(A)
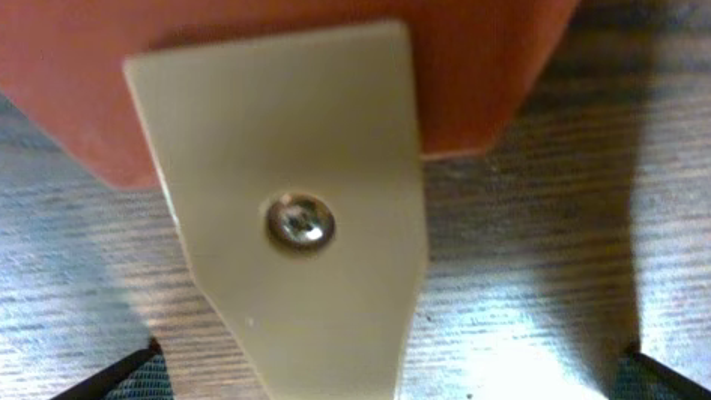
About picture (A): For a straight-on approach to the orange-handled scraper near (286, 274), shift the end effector 1.4 centimetres left and 3.3 centimetres up.
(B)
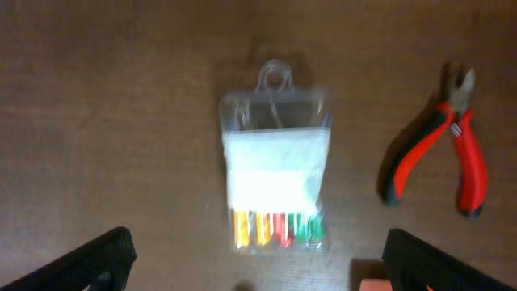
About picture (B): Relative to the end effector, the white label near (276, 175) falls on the right.
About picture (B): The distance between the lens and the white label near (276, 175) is 16.0 centimetres.
